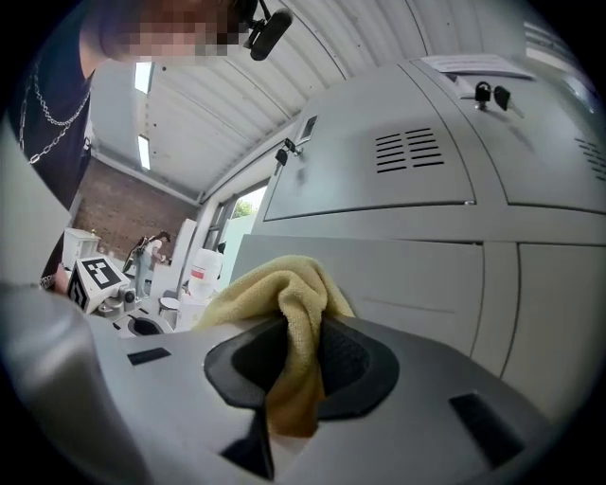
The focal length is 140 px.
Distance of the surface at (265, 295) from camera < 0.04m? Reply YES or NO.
NO

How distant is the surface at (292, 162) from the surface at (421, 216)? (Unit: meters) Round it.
Roughly 0.2m

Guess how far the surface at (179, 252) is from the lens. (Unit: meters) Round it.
Roughly 2.6m

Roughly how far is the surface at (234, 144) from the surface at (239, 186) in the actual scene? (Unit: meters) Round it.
Roughly 0.8m

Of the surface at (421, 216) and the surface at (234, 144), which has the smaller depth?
The surface at (421, 216)

